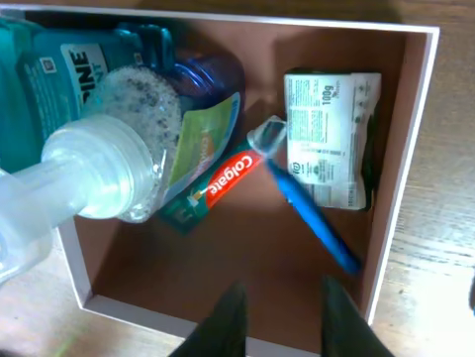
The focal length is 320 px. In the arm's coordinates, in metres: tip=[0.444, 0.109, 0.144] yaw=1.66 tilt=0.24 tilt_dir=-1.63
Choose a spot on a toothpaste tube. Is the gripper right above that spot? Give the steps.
Toothpaste tube: at (183, 212)
Where the gripper would land: (321, 159)
Gap right in the image ≈ -0.112 m
Gap up in the image ≈ -0.061 m
Image right, in the arm's axes = (cos(yaw), sin(yaw)) = (cos(1.66), sin(1.66)) = (-0.089, 0.996)
Image up, in the arm's axes = (-sin(yaw), cos(yaw)) = (-0.996, -0.089)
Move = gap right * image right + gap up * image up = -0.112 * (-0.089, 0.996) + (-0.061) * (-0.996, -0.089) = (0.071, -0.106) m
Target = tip + move = (0.444, 0.109) + (0.071, -0.106) = (0.515, 0.003) m
Distance to move = sqrt(0.071^2 + (-0.106)^2) = 0.128 m
Lined up (within 0.02 m)? 0.128 >= 0.02, so no
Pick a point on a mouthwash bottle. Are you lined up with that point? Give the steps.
Mouthwash bottle: at (34, 67)
Where the gripper would land: (321, 159)
Gap right in the image ≈ -0.109 m
Gap up in the image ≈ 0.060 m
Image right, in the arm's axes = (cos(yaw), sin(yaw)) = (cos(1.66), sin(1.66)) = (-0.089, 0.996)
Image up, in the arm's axes = (-sin(yaw), cos(yaw)) = (-0.996, -0.089)
Move = gap right * image right + gap up * image up = -0.109 * (-0.089, 0.996) + 0.060 * (-0.996, -0.089) = (-0.050, -0.114) m
Target = tip + move = (0.444, 0.109) + (-0.050, -0.114) = (0.394, -0.005) m
Distance to move = sqrt((-0.050)^2 + (-0.114)^2) = 0.124 m
Lined up (within 0.02 m)? 0.124 >= 0.02, so no
